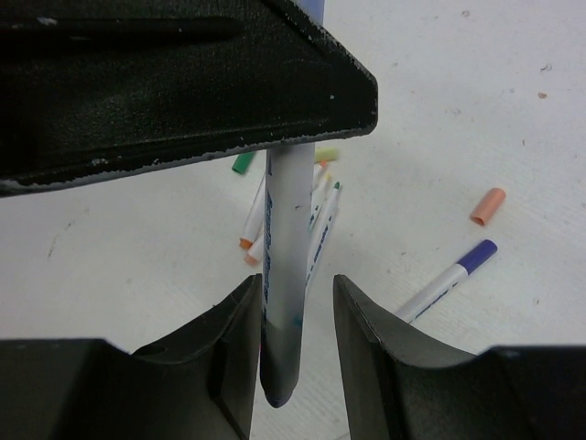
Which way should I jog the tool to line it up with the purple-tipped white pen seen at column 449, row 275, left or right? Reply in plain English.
Relative to my fingers, the purple-tipped white pen seen at column 449, row 275 is on my right.
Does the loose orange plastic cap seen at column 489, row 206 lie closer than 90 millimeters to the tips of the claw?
No.
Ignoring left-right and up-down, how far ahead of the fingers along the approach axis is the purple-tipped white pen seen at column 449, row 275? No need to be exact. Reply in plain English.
The gripper's remaining advance to be level with the purple-tipped white pen seen at column 449, row 275 is 6 centimeters.
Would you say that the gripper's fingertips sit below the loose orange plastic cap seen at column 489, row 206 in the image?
Yes.
